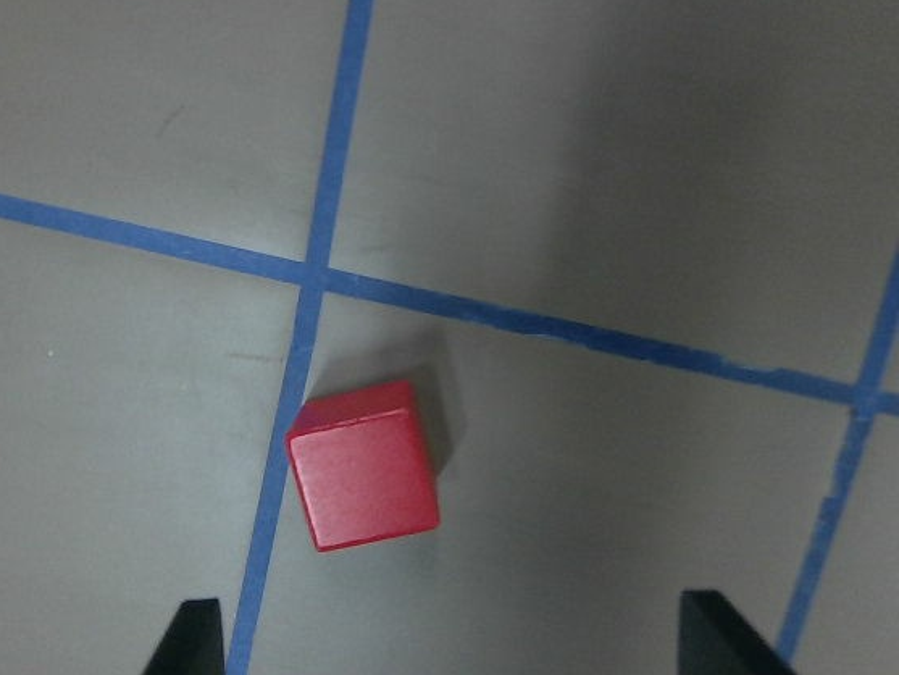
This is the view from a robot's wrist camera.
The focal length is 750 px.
Question: Along the line the hand is pointing, how far ahead of the fingertips does the small matte red cube lie?
(A) 0.211 m (B) 0.067 m (C) 0.119 m (D) 0.038 m
Answer: C

Question: In the camera on the hand, the small matte red cube is how much up or down from the gripper center line?
Answer: 0.007 m up

Question: Is the gripper currently to the right of the small matte red cube, so that it must move left?
(A) Yes (B) No
Answer: A

